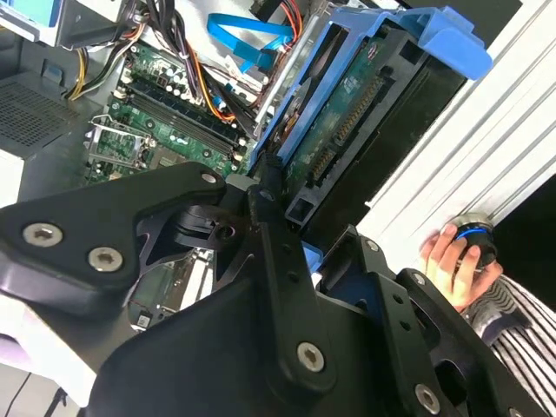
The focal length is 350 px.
What's the z-distance of pixel column 73, row 180 from the camera? [centimetres] Roughly is fine.
~44 cm
what's the real distance pixel column 245, row 31 to pixel column 358, row 42
[centimetres] Roughly is fine.
~28 cm
Looking at this photo, what's the depth of pixel column 358, row 42? [centimetres] Roughly is fine.
~13 cm
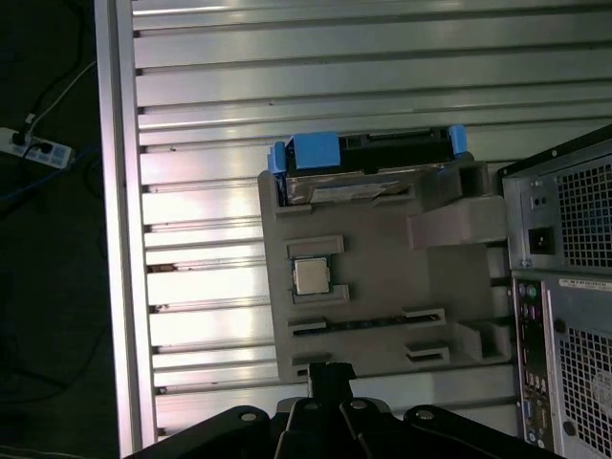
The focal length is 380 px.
What's the z-distance of pixel column 160, row 132 from the camera? [centimetres] Roughly is fine.
~38 cm
what's the real distance pixel column 160, row 132 to pixel column 34, row 185
[centimetres] Roughly is fine.
~107 cm
Looking at this photo, what's the depth of pixel column 186, row 104? [centimetres] Roughly is fine.
~38 cm
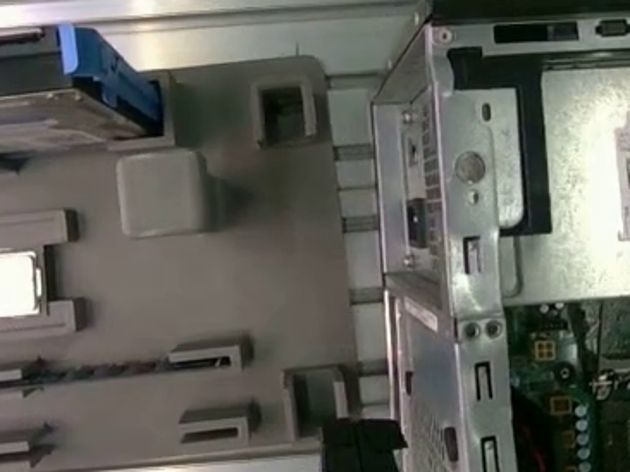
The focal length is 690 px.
What's the z-distance of pixel column 527, row 288 from the camera? [centimetres] Roughly is fine.
~22 cm
what's the real distance pixel column 279, row 0 to pixel column 512, row 71
[centimetres] Roughly is fine.
~20 cm
Looking at this photo, what's the depth of pixel column 592, row 242? [centimetres] Roughly is fine.
~22 cm
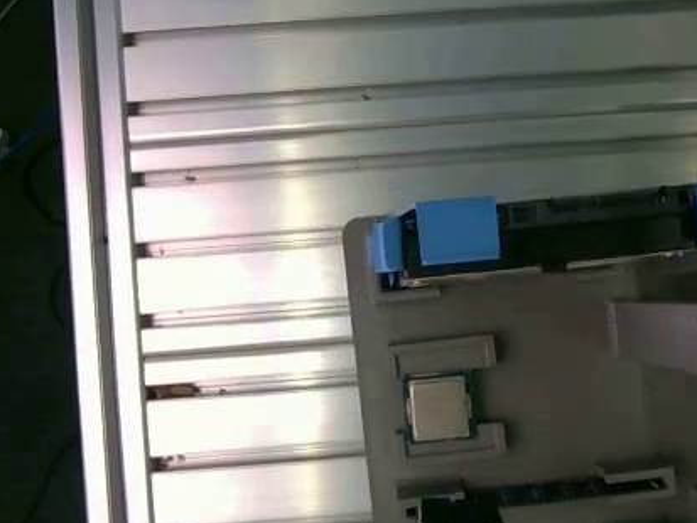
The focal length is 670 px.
What's the z-distance of pixel column 665, row 54 from the camera? [centimetres] Roughly is fine.
~37 cm
what's the real distance pixel column 51, row 282 to pixel column 286, row 39
[centimetres] Roughly is fine.
~100 cm
Looking at this photo, what's the depth of pixel column 375, row 245? [centimetres] Roughly is fine.
~22 cm
